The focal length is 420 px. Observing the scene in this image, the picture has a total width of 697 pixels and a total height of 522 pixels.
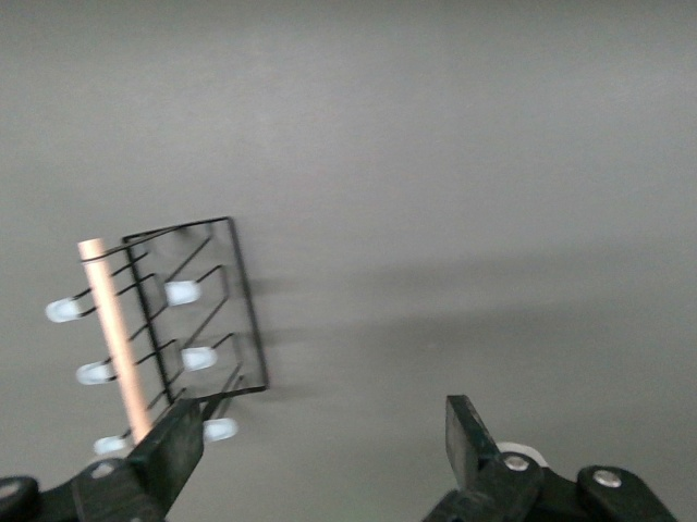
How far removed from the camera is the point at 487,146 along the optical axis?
1.592 ft

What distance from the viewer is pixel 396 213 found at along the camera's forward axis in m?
0.50

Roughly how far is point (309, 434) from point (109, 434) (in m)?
0.27

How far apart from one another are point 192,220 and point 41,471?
41.4 cm

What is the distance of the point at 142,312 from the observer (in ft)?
1.73

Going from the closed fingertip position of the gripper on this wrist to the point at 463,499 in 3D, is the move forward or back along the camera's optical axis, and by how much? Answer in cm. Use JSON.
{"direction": "back", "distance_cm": 7.8}

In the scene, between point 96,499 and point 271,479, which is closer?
point 96,499

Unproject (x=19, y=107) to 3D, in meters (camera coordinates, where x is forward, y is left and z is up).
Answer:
(0.475, 0.377, 0.180)

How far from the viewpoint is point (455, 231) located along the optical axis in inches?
19.88

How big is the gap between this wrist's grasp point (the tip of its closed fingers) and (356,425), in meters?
0.42

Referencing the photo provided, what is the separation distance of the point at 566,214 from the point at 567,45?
0.618 ft

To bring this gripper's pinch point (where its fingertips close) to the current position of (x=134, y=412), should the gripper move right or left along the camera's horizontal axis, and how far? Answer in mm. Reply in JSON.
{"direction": "left", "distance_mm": 180}

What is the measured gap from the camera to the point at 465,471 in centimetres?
12.5

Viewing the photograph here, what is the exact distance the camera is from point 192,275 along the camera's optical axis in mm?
516

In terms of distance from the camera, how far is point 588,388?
54.8 centimetres

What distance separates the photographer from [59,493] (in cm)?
10.5

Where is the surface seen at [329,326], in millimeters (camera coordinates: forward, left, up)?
(530, 28, -77)

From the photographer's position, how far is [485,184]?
0.49m

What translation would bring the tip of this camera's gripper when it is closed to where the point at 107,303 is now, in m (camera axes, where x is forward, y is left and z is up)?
(0.179, 0.190, 0.031)

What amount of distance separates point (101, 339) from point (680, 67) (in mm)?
757

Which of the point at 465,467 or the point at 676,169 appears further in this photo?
the point at 676,169

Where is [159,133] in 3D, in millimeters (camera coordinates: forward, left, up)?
(481, 221, 152)

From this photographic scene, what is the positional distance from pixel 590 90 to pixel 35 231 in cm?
67.1

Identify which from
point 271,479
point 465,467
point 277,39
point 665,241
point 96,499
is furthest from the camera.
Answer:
point 271,479

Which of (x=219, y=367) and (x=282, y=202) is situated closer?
(x=282, y=202)

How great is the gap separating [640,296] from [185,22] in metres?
0.63

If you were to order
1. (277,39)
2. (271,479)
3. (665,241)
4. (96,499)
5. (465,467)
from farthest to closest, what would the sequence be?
(271,479) → (665,241) → (277,39) → (465,467) → (96,499)
